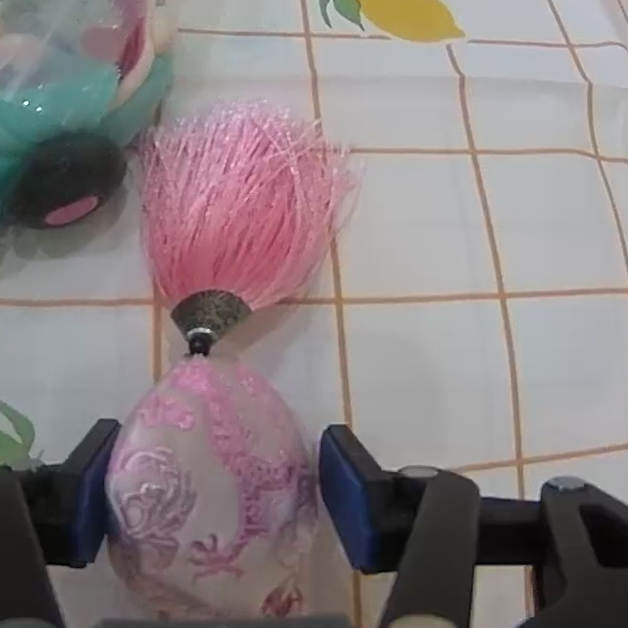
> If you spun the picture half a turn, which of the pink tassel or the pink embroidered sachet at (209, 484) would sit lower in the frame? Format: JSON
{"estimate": "the pink tassel"}
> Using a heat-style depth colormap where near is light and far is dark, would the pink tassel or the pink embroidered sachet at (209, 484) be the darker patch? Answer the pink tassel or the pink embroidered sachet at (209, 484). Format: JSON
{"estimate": "the pink tassel"}
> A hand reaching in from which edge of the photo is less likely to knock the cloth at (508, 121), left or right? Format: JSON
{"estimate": "left"}
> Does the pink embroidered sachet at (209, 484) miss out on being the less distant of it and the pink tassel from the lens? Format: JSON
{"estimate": "no"}
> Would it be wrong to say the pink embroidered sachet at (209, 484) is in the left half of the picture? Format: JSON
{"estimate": "no"}
